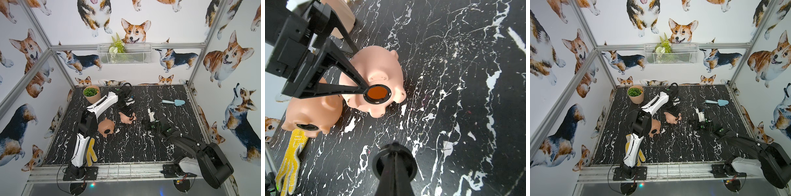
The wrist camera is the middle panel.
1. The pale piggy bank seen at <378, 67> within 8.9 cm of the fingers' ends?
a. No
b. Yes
a.
